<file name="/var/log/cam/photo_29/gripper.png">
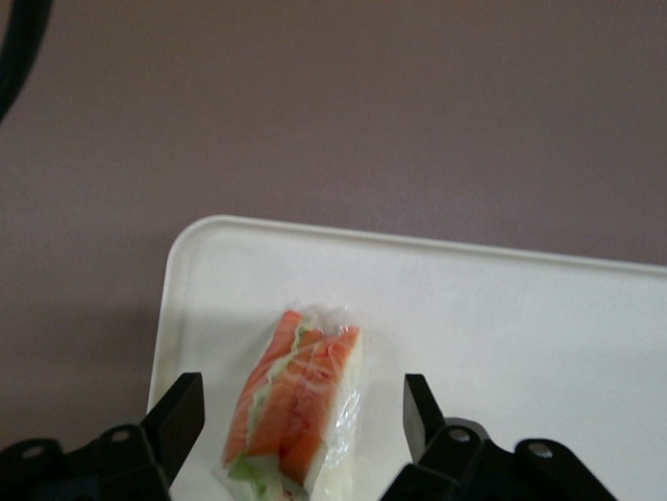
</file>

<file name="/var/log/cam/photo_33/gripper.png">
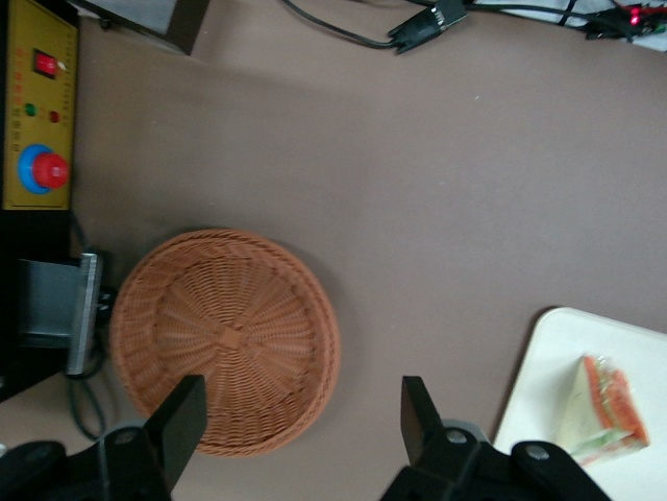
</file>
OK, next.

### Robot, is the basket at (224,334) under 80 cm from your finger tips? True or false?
True

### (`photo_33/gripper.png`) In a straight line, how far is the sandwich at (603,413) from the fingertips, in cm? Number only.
44.5

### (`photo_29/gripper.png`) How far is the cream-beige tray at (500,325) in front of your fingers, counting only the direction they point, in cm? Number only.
10.3

